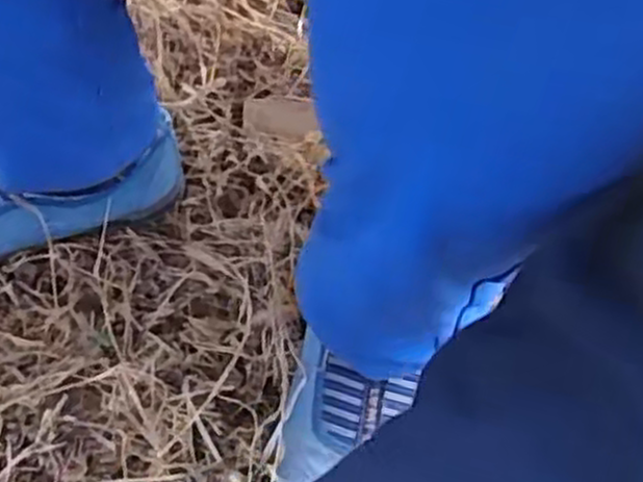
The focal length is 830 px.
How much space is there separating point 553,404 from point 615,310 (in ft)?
0.098

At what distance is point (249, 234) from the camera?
570mm

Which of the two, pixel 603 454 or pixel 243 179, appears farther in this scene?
pixel 243 179

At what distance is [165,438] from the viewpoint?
0.436 metres

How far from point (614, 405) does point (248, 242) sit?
1.183 ft

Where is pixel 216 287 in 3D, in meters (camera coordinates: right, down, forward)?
(-0.067, 0.030, 0.524)

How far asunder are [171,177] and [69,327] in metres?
0.138

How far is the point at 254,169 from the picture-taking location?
0.603 meters

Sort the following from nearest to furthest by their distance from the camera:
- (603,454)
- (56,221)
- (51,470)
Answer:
(603,454) → (51,470) → (56,221)

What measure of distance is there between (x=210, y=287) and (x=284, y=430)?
12.2cm

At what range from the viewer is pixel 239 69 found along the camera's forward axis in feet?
2.242

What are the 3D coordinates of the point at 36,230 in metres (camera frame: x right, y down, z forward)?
(-0.181, -0.007, 0.513)

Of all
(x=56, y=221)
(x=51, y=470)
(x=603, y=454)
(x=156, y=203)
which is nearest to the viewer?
(x=603, y=454)

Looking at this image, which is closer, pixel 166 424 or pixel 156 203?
pixel 166 424

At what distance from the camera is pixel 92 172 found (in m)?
0.473

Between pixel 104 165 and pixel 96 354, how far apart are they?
11.4 centimetres

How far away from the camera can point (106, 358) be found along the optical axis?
483 millimetres

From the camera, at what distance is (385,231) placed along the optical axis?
0.320 meters

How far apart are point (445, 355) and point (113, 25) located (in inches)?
10.60

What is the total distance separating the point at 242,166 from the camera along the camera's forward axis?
598 mm

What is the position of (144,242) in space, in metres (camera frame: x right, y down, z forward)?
(-0.121, 0.001, 0.554)

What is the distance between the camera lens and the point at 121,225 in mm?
554
